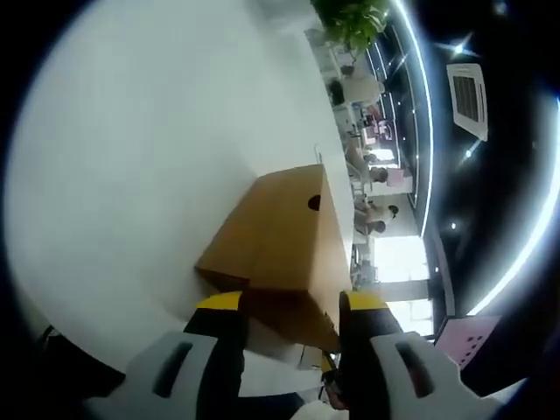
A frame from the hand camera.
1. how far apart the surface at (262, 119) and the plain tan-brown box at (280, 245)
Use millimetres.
214
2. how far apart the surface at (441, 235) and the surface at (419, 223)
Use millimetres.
1007
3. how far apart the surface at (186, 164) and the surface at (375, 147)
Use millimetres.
3717
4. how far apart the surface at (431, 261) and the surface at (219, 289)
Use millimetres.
5153
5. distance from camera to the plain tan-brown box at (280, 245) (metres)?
0.132
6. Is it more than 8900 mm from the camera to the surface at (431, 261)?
no
